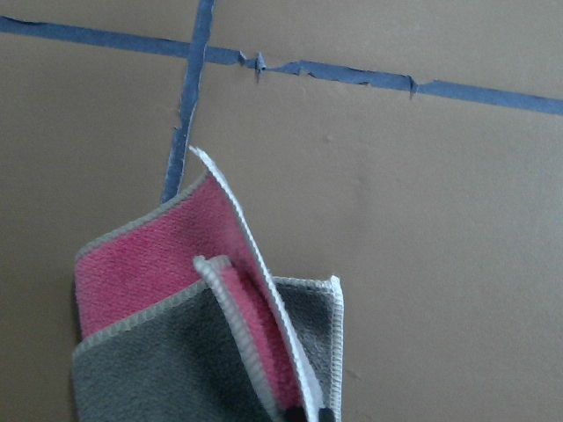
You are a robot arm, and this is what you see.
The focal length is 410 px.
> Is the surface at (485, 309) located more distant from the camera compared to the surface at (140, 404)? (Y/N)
Y
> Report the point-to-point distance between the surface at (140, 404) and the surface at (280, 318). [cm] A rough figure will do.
The 3D distance between the surface at (140, 404) and the surface at (280, 318) comes to 8 cm.
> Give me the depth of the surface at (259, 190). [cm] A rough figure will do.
The distance between the lens and the surface at (259, 190) is 22 cm.
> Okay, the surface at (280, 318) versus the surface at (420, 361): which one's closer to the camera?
Checking the surface at (280, 318) against the surface at (420, 361), the one with less depth is the surface at (280, 318).
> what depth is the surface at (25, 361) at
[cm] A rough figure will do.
The depth of the surface at (25, 361) is 20 cm.
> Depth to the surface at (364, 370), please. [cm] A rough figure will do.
The surface at (364, 370) appears at a camera distance of 21 cm.
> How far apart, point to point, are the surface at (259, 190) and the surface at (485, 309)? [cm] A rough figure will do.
From the surface at (259, 190) to the surface at (485, 309) it is 14 cm.
